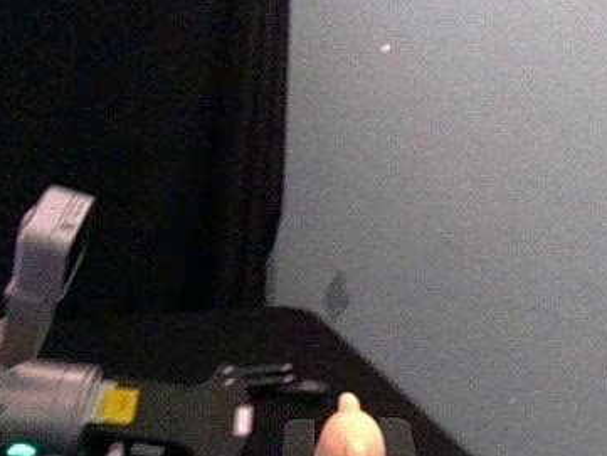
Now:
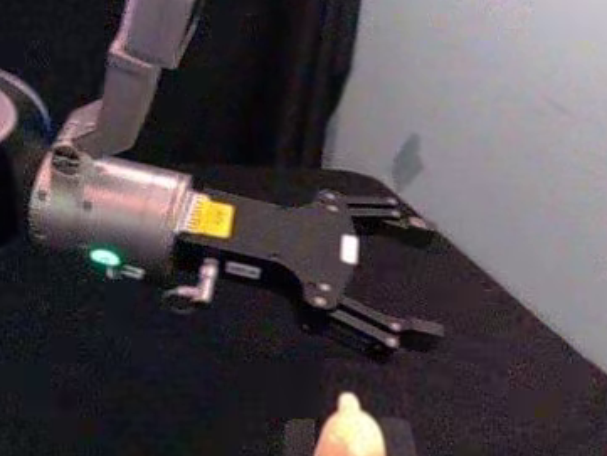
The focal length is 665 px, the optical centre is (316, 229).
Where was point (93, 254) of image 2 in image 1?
[9, 450]
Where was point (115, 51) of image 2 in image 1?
[10, 291]
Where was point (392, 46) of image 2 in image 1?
[314, 190]
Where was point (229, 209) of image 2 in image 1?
[134, 393]
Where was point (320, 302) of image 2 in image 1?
out of view
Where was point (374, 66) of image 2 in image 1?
[301, 207]
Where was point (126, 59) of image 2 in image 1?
[20, 298]
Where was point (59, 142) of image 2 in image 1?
out of view
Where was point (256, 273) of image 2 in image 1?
[159, 452]
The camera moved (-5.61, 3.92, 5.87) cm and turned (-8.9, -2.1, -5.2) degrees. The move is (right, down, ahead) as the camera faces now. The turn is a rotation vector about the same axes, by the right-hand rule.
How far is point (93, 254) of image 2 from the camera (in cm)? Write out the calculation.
Match in image 1: (9, 450)
Lens distortion: small
With the camera's turn undone = (9, 450) rotated by (8.9, 2.1, 5.2) degrees = (35, 312)
Disparity in x = 35 - 93 = -58 px
Pixels from centre = 35 - 316 = -281 px
Depth = (focal length * move right - pixels from centre * move ahead) / disparity = (665 * (-5.61) - (-281) * 5.87) / (-58) = (-3730.65 - (-1649.47)) / (-58) = -2081.18 / (-58) = 35.9 cm
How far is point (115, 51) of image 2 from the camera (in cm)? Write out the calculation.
Match in image 1: (10, 291)
Lens distortion: small
With the camera's turn undone = (10, 291) rotated by (8.9, 2.1, 5.2) degrees = (39, 161)
Disparity in y = 161 - 51 = 110 px
Pixels from centre = 161 - 229 = -68 px
Depth = (focal length * move down - pixels from centre * move ahead) / disparity = (665 * 3.92 - (-68) * 5.87) / 110 = (2606.8 - (-399.16)) / 110 = 3005.96 / 110 = 27.3 cm
